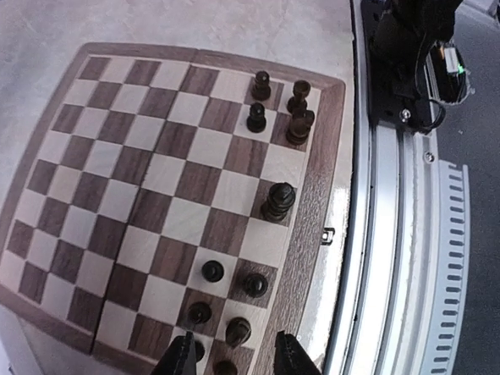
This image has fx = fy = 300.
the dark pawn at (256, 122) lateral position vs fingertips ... right 0.02 m
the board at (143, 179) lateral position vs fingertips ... left 0.07 m
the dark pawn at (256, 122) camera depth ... 0.23 m
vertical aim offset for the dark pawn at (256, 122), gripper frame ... up 0.04 m
